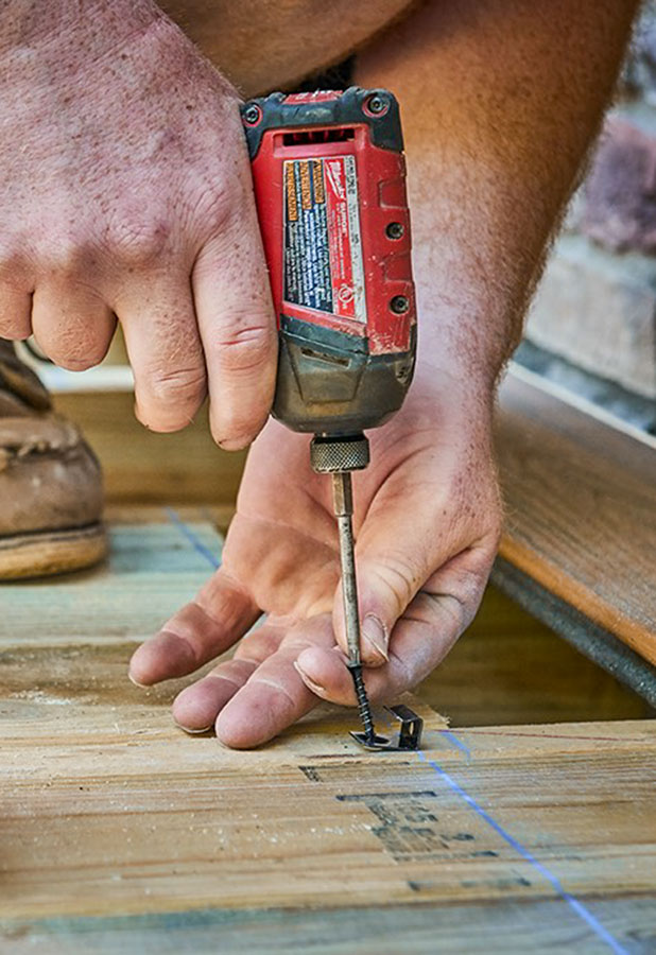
Operator: Guess how far the metal clip at pixel (403, 735) is from the lens. Report lengths in centimeters. Round it. Leave out the unit.
Robot: 92
Operator: How do point (458, 345) and point (241, 818) compare, which is closer to the camera?
Robot: point (241, 818)
Operator: How far into the scene is the warning label sticker at pixel (324, 237), counting from the camera? Report lengths in centimeters. Round it. Leave out the unit.
Robot: 89
Operator: From where this photo was taken, how far away is point (361, 237)? Report lengths in centimeters. Round it. Leave out the unit.
Robot: 89
